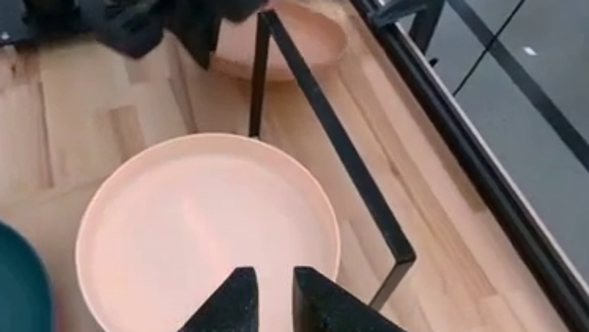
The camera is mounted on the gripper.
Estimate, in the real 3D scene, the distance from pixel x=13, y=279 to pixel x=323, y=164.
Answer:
11.8 inches
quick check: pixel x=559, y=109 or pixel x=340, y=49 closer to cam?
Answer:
Pixel x=340, y=49
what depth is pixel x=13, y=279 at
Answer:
13.1 inches
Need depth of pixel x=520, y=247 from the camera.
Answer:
18.8 inches
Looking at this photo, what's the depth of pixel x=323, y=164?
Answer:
20.3 inches
